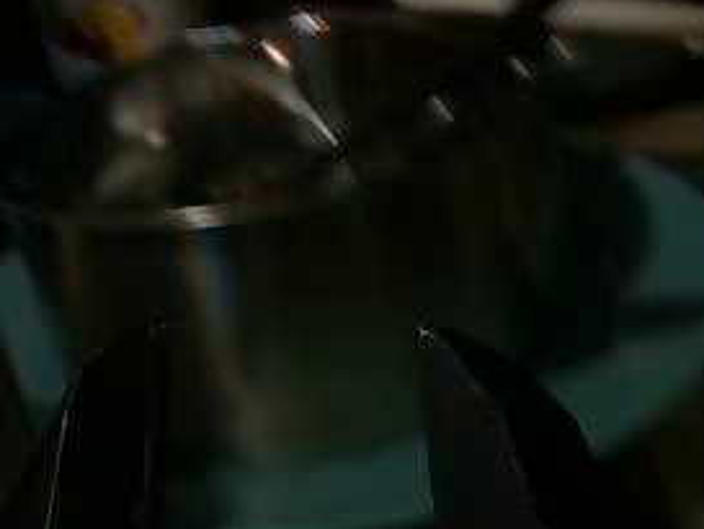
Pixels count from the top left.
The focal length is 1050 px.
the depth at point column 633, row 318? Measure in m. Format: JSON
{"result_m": 0.259}
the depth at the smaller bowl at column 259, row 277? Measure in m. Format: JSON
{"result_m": 0.212}
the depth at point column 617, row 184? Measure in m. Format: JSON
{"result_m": 0.315}
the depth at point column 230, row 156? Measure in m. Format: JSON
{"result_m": 0.317}
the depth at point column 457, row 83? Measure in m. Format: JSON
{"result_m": 0.278}
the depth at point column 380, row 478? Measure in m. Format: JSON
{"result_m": 0.223}
